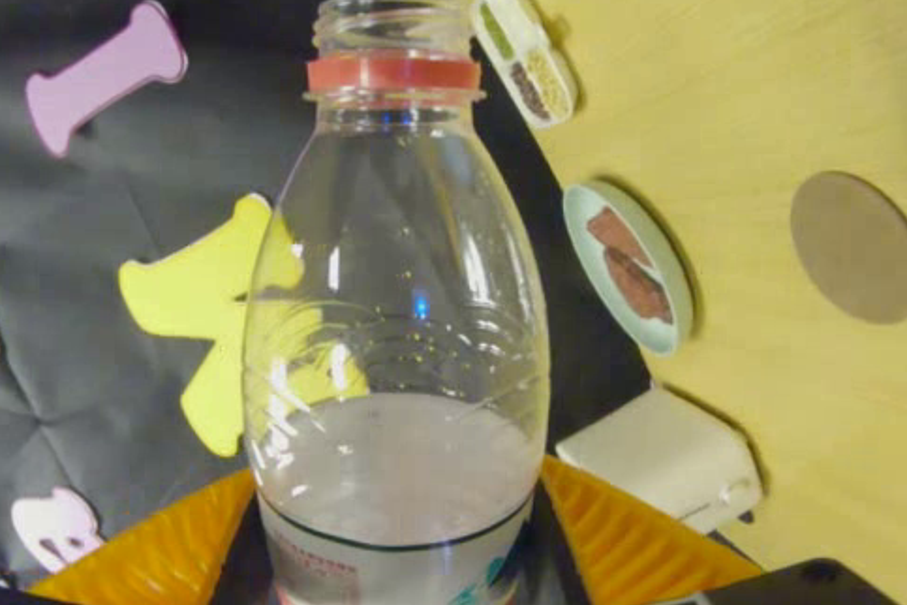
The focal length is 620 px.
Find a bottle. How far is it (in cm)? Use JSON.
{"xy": [399, 384], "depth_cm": 9.8}
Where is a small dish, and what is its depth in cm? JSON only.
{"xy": [648, 324], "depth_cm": 64.9}
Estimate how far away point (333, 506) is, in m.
0.099
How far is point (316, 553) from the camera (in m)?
0.101
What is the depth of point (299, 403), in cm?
10.2
